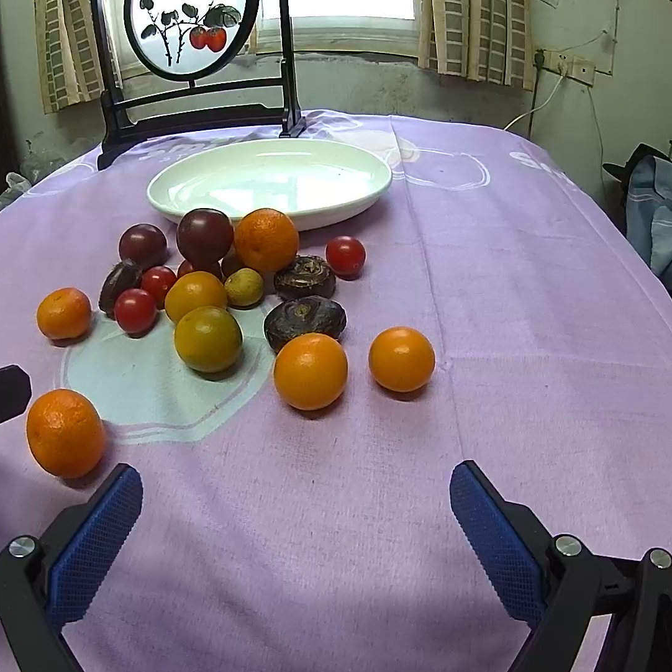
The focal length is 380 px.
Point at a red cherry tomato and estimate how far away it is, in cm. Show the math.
Location: (345, 253)
Edge pixels: (325, 257), (365, 257)
Size in pixels = 365 - 325 = 40 px
Physical size ≈ 2.9 cm
Depth = focal length * physical size / size in pixels = 380 * 2.9 / 40 = 27.6 cm
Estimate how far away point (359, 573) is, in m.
0.138
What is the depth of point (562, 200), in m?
0.369
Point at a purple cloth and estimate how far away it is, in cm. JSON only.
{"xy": [297, 583], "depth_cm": 13.7}
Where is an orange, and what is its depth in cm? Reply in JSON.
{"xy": [66, 435], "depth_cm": 15.2}
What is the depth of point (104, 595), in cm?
12.9
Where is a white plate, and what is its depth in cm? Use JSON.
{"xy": [321, 182], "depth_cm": 39.8}
